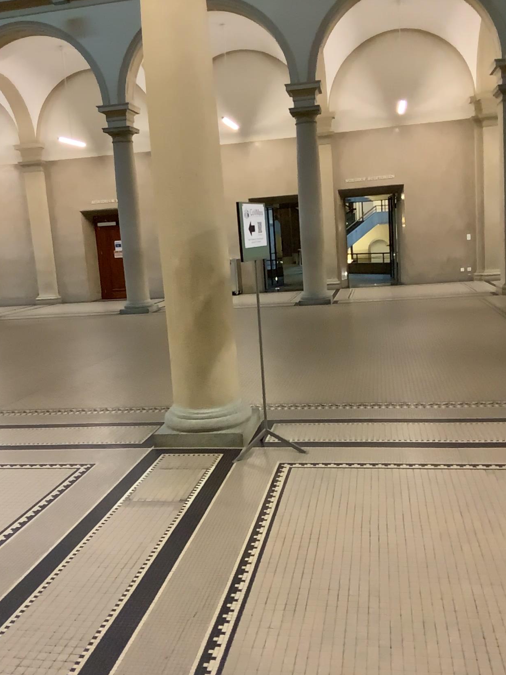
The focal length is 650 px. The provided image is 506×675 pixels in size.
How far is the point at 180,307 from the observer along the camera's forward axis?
4940 mm

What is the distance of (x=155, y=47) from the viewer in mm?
4764

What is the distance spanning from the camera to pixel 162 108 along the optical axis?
476 centimetres

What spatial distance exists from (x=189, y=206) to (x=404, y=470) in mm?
2393

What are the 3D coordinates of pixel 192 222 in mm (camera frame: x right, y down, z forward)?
(-449, -859, 4821)

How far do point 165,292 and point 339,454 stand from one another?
177cm

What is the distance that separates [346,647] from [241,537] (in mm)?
1060

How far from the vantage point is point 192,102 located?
15.3 feet

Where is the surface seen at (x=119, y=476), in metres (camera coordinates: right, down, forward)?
(-0.91, 0.94, 4.44)

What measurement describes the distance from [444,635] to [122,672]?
4.02 ft

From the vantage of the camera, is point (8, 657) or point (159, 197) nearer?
point (8, 657)

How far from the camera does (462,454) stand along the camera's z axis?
171 inches

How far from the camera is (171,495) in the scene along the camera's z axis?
160 inches

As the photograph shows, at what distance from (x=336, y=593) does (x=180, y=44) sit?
12.4 feet

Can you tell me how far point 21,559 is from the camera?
3324mm

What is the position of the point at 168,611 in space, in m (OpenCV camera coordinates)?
(-0.36, 1.17, 2.81)

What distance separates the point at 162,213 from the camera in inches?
194

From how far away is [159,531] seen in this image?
11.7 feet

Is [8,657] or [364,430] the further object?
[364,430]

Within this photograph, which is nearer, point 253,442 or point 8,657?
point 8,657

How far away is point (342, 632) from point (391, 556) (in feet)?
2.17
